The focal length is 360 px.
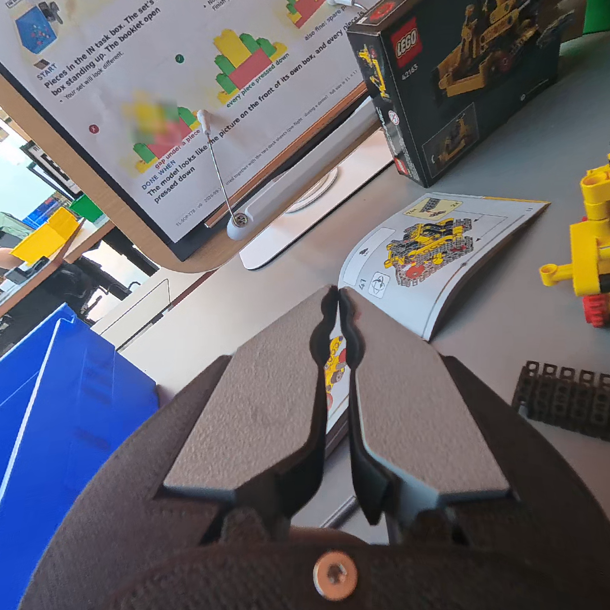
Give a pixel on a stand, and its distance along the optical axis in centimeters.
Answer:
(277, 199), 30.1 centimeters

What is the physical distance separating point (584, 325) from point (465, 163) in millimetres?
193

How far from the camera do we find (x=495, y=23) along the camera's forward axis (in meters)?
0.251

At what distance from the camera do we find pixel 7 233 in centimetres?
234.9

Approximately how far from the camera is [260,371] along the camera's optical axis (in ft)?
0.299

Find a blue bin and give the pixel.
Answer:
(1, 451)

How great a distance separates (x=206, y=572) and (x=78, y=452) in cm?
18.6

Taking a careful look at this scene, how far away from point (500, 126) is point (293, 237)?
21.5 centimetres

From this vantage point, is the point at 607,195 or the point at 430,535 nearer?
the point at 430,535

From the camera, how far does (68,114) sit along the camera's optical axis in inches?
12.02

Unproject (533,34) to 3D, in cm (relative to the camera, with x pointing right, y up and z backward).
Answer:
(17.4, 20.1, -26.6)

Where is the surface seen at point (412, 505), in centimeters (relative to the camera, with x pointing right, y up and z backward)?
(2.0, -3.7, -6.3)

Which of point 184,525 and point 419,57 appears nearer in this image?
point 184,525

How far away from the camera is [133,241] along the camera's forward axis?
0.314 metres

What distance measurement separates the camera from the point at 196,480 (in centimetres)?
6.7

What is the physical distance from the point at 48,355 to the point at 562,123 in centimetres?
38.6

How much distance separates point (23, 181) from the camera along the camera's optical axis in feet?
14.722

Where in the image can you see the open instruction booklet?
(436, 254)

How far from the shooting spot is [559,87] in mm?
290

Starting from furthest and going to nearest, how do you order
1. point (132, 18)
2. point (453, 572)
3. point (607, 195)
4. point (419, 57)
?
point (132, 18) > point (419, 57) > point (607, 195) > point (453, 572)
